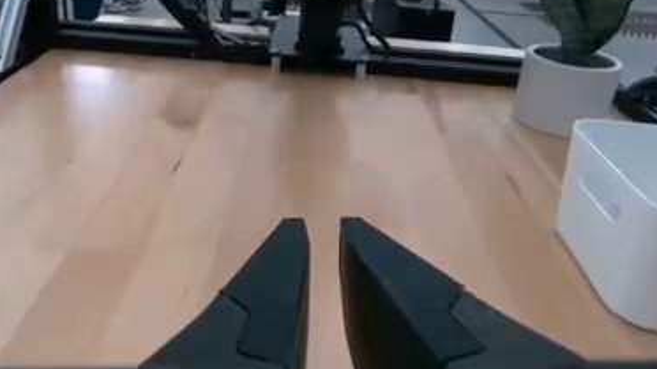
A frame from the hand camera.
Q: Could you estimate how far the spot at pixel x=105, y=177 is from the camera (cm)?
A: 44 centimetres
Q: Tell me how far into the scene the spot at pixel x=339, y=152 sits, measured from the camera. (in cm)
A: 52 centimetres
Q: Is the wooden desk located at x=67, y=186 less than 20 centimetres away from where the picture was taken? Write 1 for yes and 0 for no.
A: 0
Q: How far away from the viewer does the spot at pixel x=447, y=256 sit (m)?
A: 0.40 metres
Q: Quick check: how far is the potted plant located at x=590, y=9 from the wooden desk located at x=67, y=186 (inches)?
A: 20 inches
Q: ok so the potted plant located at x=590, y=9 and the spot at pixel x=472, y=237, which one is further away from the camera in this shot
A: The potted plant located at x=590, y=9
